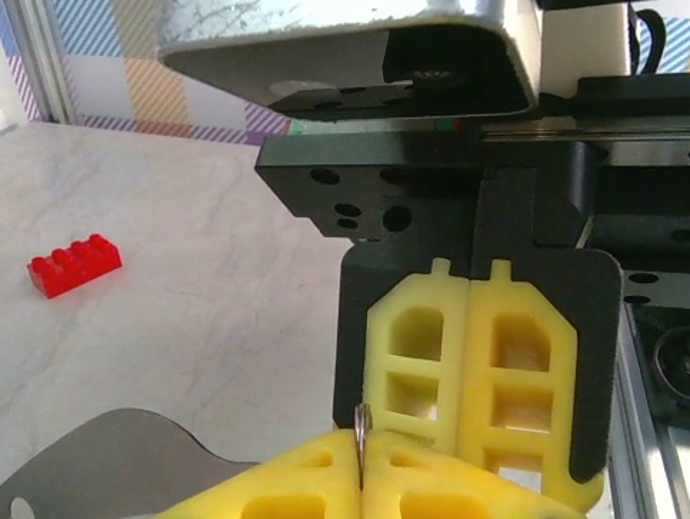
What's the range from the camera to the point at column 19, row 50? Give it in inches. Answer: Roughly 30.1 inches from the viewpoint.
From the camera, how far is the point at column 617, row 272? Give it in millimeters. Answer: It's roughly 93 millimeters from the lens.
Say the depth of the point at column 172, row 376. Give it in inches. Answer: It's about 14.9 inches away.
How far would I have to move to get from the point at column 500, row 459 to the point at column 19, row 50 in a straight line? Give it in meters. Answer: It's about 0.877 meters.
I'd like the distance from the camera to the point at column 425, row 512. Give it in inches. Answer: Approximately 2.8 inches.
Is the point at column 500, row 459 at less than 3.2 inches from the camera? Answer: No.
